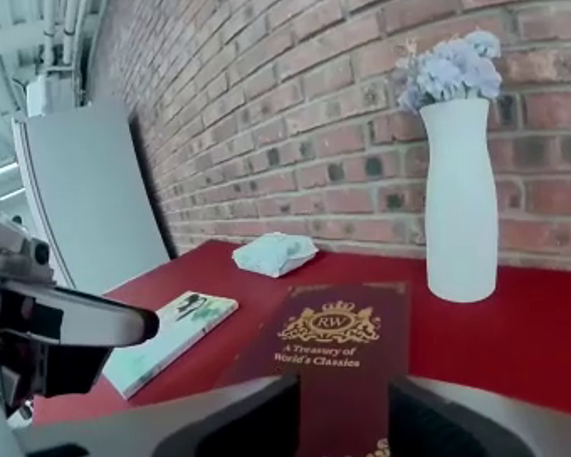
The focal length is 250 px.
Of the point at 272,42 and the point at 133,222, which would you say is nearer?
the point at 272,42

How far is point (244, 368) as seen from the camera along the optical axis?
19.1 centimetres

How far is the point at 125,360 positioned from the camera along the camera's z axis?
1.035 ft

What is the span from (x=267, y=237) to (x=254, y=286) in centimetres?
12.9

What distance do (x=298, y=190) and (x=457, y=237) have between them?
38.4cm

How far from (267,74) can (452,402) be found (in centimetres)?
62.3

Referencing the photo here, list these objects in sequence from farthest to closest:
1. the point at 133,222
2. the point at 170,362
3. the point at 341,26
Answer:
the point at 133,222
the point at 341,26
the point at 170,362

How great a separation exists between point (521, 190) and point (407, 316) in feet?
0.83

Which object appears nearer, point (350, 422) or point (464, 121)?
point (350, 422)

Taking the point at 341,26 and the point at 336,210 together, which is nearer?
the point at 341,26

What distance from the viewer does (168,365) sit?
30.4 cm

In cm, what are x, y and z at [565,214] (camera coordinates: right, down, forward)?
(36.1, -3.0, 21.1)

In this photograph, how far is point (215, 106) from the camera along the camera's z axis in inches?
27.88

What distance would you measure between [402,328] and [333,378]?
0.08m

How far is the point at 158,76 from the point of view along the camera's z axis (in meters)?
0.95

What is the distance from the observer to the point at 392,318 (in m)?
0.21

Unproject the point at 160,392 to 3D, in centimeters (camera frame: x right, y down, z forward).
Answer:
(-15.5, 18.6, 25.8)

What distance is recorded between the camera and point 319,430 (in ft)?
0.42

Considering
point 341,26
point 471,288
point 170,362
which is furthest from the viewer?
point 341,26

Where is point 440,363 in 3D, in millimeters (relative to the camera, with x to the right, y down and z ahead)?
(140, 126, 186)

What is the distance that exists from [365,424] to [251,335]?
22.9 centimetres

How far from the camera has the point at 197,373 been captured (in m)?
0.28

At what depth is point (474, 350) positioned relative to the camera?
7.21 inches
